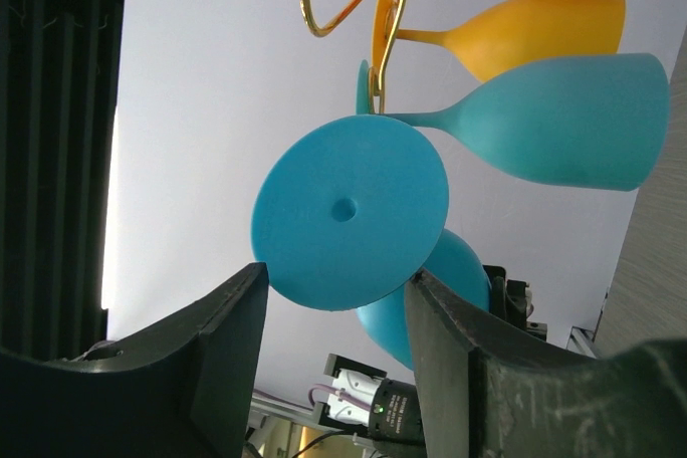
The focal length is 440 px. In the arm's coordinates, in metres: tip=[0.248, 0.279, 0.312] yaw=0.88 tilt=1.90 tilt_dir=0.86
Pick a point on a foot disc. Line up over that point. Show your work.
Foot disc: at (349, 212)
Spot straight below the gripper: right of the image
Gap right in the image ≈ 0.012 m (measured in the arm's xy plane; from this camera angle, the point appears left of the landing spot)
Gap up in the image ≈ -0.020 m
Image right, in the arm's axes = (cos(yaw), sin(yaw)) = (cos(0.88), sin(0.88)) = (0.637, 0.771)
Image up, in the arm's axes = (-sin(yaw), cos(yaw)) = (-0.771, 0.637)
Move = gap right · image right + gap up · image up = 0.012 · (0.637, 0.771) + (-0.020) · (-0.771, 0.637) = (0.023, -0.003) m
New position = tip + move = (0.248, 0.279) + (0.023, -0.003) = (0.271, 0.276) m
Distance to move = √(0.023² + (-0.003)²) = 0.023 m
Already lined up (within 0.02 m)? 0.023 ≥ 0.02, so no
